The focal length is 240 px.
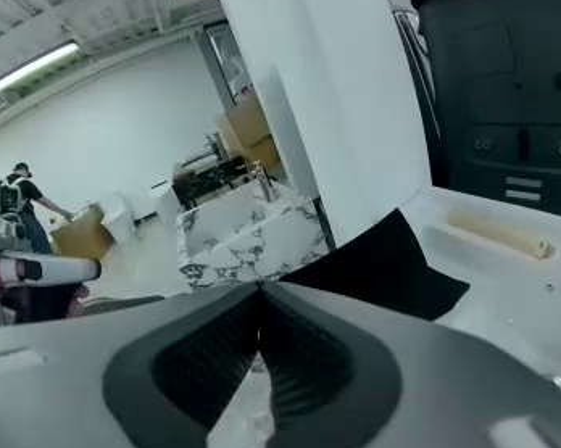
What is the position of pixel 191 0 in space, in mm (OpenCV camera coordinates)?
(-1069, -2641, 2034)

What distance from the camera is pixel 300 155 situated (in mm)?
1526

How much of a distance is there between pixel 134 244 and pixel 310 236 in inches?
123.83

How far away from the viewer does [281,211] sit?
2.539ft

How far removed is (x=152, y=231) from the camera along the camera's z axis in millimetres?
3345

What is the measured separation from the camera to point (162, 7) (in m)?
1.913

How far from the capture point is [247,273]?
784 mm

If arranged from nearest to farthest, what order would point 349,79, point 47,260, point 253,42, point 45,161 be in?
1. point 47,260
2. point 349,79
3. point 253,42
4. point 45,161

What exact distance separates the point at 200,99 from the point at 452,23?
3609mm

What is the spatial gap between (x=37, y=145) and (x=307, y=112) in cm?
433.2

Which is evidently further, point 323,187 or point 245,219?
point 245,219

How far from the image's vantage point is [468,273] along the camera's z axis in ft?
1.446

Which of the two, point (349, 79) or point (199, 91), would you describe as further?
point (199, 91)

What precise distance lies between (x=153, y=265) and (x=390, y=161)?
266.9cm

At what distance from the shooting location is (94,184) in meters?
3.139

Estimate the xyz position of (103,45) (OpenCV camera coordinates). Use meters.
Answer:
(-2.481, -2.365, 2.296)

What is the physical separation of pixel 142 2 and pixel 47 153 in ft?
8.792

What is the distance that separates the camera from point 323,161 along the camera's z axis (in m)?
0.627

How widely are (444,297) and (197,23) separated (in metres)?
3.887

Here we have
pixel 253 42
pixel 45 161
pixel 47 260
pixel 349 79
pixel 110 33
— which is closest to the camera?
pixel 47 260

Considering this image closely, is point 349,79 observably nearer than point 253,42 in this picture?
Yes

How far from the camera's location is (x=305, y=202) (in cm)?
78.5

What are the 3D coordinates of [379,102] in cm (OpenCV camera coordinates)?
(22.5, -25.9, 47.5)
